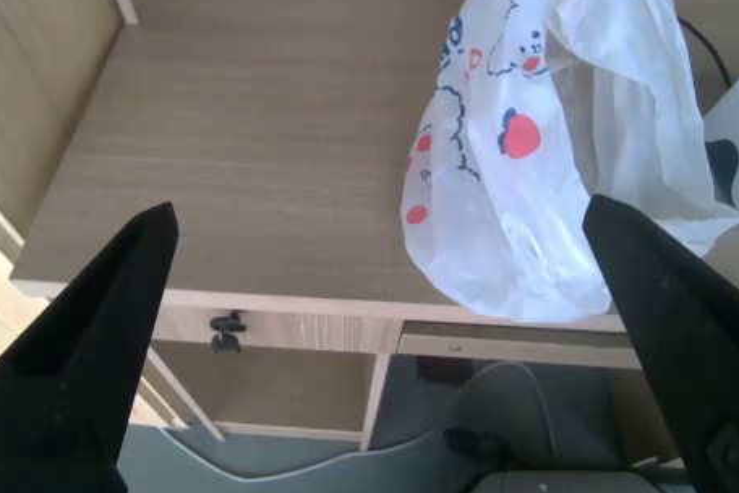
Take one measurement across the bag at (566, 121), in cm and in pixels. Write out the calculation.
Real size ≈ 24.5 cm
Edge pixels: (405, 173), (692, 81)
Size in the image = √((692 − 405)² + (173 − 81)²) = 301 px
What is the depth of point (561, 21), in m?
0.482
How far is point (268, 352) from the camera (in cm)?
101.0
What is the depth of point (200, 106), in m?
0.531
